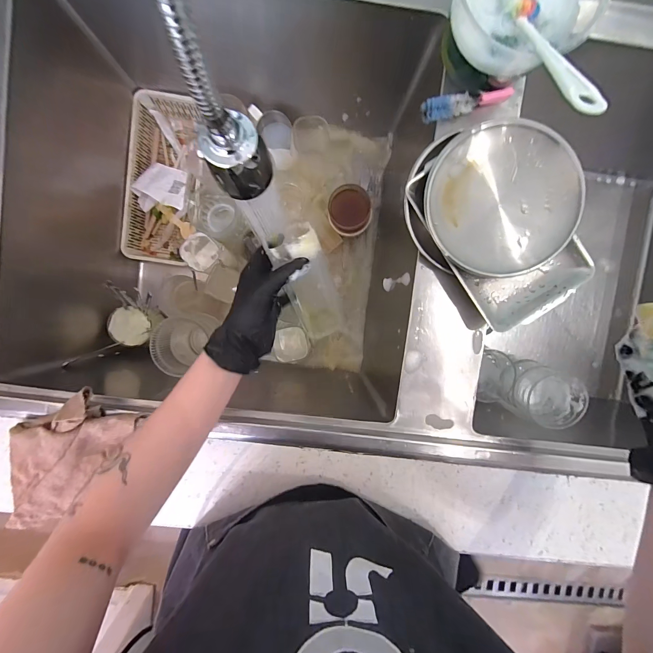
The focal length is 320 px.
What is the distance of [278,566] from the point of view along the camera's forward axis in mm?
240

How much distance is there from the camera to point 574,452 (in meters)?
0.380

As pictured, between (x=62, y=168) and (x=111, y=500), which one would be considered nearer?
(x=111, y=500)

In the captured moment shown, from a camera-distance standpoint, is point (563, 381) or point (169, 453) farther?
point (563, 381)

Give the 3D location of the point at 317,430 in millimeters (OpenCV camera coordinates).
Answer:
(-11, 131, 401)

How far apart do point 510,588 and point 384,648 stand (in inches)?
58.17

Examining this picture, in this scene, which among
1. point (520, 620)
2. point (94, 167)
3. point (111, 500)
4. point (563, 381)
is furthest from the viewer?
point (520, 620)

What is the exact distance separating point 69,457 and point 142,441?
15.7cm

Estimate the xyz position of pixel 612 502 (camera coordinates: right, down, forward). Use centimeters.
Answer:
(36.7, 22.7, 40.7)

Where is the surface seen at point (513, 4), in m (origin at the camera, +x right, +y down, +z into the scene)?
(0.185, -0.318, 0.314)

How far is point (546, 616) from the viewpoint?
118.8 cm

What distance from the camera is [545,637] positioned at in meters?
1.180

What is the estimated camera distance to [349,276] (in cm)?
66.8

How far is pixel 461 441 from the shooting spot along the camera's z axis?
40.5 cm

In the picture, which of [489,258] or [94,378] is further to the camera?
[94,378]

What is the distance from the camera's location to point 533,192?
1.175ft

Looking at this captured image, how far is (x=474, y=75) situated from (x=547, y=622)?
1740mm

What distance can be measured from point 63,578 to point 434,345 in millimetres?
397

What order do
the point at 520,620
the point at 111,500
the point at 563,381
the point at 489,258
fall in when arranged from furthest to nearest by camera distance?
1. the point at 520,620
2. the point at 563,381
3. the point at 489,258
4. the point at 111,500

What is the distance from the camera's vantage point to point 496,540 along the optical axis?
0.409 m

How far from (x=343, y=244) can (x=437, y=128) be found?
0.302 metres

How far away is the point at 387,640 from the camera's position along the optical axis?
0.191 metres

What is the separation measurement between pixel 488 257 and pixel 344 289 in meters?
0.333
